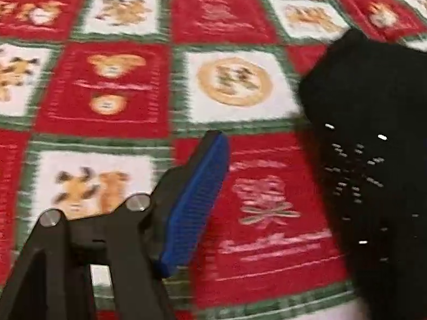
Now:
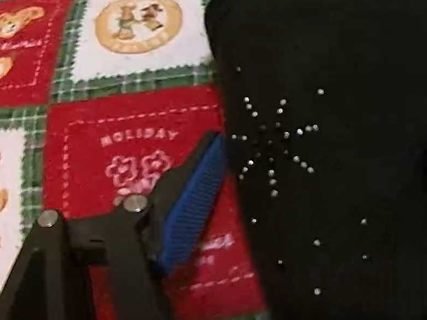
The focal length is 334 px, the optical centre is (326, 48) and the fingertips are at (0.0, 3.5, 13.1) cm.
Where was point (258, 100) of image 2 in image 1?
[343, 145]
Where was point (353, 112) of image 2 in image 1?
[410, 153]
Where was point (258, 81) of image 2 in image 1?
[343, 134]
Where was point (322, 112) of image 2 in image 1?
[389, 153]
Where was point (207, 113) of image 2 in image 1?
[306, 151]
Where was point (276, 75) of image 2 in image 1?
[357, 130]
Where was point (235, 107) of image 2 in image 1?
[326, 149]
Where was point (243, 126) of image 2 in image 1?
[334, 161]
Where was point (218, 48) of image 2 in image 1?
[311, 111]
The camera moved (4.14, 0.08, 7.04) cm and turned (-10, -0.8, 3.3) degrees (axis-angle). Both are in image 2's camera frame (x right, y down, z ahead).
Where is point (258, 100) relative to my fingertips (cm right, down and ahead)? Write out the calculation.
In image 1: (343, 145)
Lens distortion: small
With the camera's turn undone = (343, 145) rotated by (10, 0.8, -3.3) degrees = (351, 83)
Parallax in x = 351 - 258 = 93 px
Pixels from centre = 351 - 326 = 25 px
Depth = (focal length * move right - pixels from centre * move ahead) / parallax = (334 * 4.14 - 25 * 7.04) / 93 = (1382.76 - 176) / 93 = 1206.76 / 93 = 13.0 cm
Right of the camera = (x - centre x) * depth / focal length = (258 - 326) * 13.0 / 334 = -2.6 cm
Down from the camera = (y - centre y) * depth / focal length = (100 - 48) * 13.0 / 334 = 2.0 cm
Offset = (right, down, depth) - fingertips = (-2.6, 2.0, 13.0) - (0.0, 3.5, 13.1) = (-2.6, -1.5, -0.1) cm
If I closed now, would that point be between the fingertips? maybe
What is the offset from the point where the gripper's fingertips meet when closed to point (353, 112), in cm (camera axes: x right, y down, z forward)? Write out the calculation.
In image 1: (410, 153)
Lens distortion: too large to triangulate
Depth by eye ≈ 12.0 cm
Right of the camera = (x - centre x) * depth / focal length = (353 - 326) * 12.0 / 334 = 1.0 cm
Down from the camera = (y - centre y) * depth / focal length = (112 - 48) * 12.0 / 334 = 2.3 cm
Offset = (right, down, depth) - fingertips = (1.0, 2.3, 12.0) - (0.0, 3.5, 13.1) = (1.0, -1.2, -1.1) cm
If I closed now, would that point be between the fingertips? maybe
